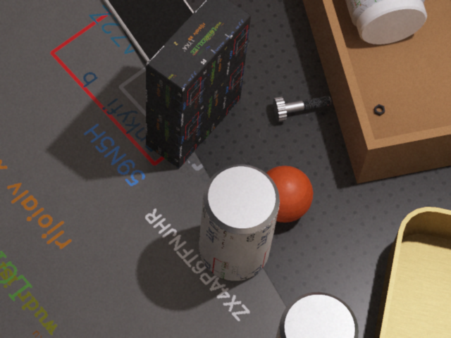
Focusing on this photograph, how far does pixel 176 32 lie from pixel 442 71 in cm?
31.6

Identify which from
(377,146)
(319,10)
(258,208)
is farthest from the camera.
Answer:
(319,10)

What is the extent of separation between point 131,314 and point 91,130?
0.629 ft

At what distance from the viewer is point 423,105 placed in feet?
4.623

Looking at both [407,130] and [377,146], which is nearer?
[377,146]

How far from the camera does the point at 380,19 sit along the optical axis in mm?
1381

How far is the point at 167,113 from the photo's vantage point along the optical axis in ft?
4.211

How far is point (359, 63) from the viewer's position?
1426 millimetres

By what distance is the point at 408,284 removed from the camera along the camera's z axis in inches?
52.30

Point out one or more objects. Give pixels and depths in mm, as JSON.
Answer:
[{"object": "box", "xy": [195, 79], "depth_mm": 1236}, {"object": "can", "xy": [237, 222], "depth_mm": 1217}]

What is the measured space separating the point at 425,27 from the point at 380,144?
194 mm

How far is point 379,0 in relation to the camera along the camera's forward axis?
4.525 feet

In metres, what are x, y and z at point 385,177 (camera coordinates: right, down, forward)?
(0.154, 0.008, 1.376)

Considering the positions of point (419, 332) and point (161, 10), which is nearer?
point (419, 332)

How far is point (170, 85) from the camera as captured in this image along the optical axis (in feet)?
4.047

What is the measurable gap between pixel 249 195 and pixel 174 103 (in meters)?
0.108

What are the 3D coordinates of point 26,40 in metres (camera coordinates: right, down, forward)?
(-0.198, -0.128, 1.421)

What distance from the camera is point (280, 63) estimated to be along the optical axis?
1424mm
